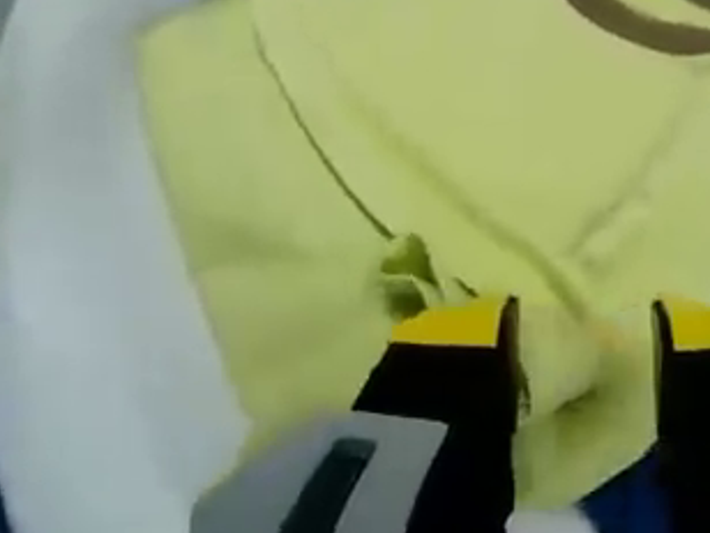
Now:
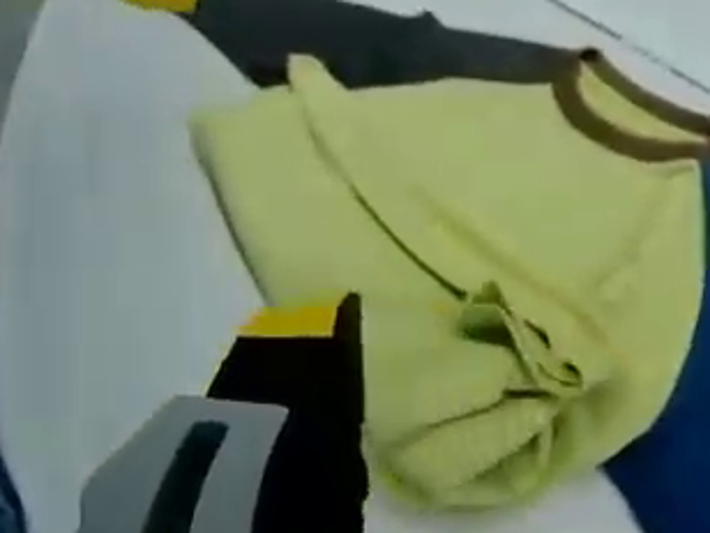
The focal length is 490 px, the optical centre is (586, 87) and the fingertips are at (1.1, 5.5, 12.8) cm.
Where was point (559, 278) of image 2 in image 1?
[530, 225]
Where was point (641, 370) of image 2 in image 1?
[639, 362]
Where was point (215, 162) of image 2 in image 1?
[149, 85]
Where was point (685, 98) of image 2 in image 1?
out of view
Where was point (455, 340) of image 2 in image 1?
[379, 307]
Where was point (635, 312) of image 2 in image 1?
[639, 267]
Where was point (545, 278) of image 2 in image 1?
[511, 225]
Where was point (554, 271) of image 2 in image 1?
[527, 214]
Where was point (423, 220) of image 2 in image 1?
[369, 147]
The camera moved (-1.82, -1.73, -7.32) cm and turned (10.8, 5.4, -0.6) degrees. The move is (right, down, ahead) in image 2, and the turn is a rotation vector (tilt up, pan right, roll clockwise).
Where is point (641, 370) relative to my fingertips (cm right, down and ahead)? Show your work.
Match in image 1: (639, 362)
Lens distortion: significant, but it mostly cancels in the depth
With the camera's turn undone = (639, 362) rotated by (-10.8, -5.4, 0.6) degrees = (593, 498)
Disparity in y = 498 - 370 = 128 px
Pixels from centre = 498 - 87 = 411 px
Depth = (focal length × move down - pixels from centre × move ahead) / disparity = (490 × (-1.73) - 411 × (-7.32)) / 128 = (-847.7 - (-3008.52)) / 128 = 2160.82 / 128 = 16.9 cm
Right of the camera ≈ 2.2 cm
Down from the camera ≈ 11.1 cm
Offset = (right, down, depth) - fingertips = (2.2, 11.1, 16.9) - (1.1, 5.5, 12.8) = (1.1, 5.6, 4.1) cm
Would the fingertips close on that exact spot? no
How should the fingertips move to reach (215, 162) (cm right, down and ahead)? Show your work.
Match in image 1: (149, 85)
Lens distortion: too large to triangulate
Depth by eye ≈ 22.9 cm
Right of the camera ≈ -22.2 cm
Down from the camera ≈ 4.5 cm
Offset = (right, down, depth) - fingertips = (-22.2, 4.5, 22.9) - (1.1, 5.5, 12.8) = (-23.3, -1.0, 10.1) cm
Would the fingertips close on that exact spot? no
